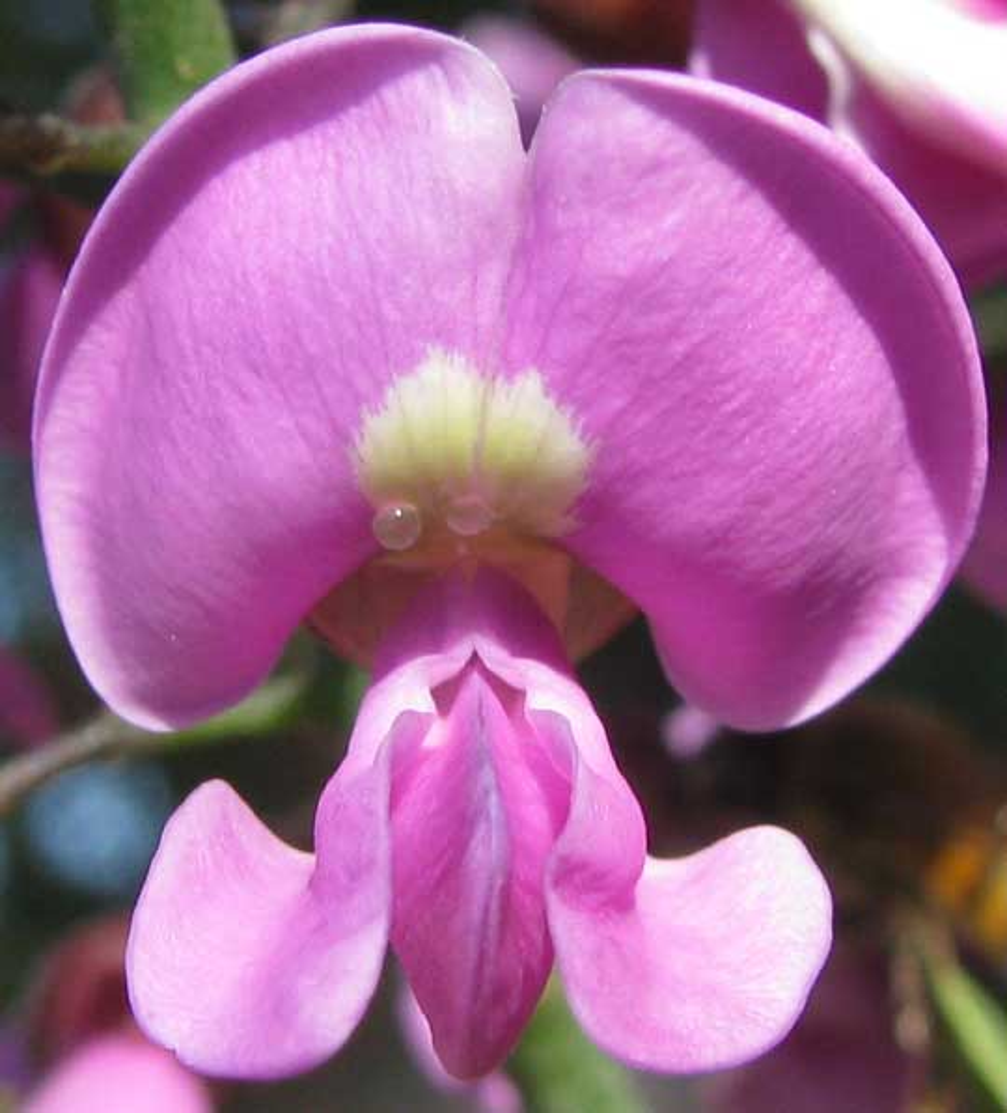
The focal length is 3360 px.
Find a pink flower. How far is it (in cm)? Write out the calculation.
Pixel: (491, 526)
Opposite edges: (439, 1056), (573, 79)
Size in the image = sqrt((573 - 439)^2 + (1056 - 79)^2) = 986 px
Real size: about 1.5 cm
Depth = focal length * real size / size in the image = 3360 * 1.5 / 986 = 5.1 cm
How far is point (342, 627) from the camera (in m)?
0.058
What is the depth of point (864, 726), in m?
0.083
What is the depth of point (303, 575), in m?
0.055
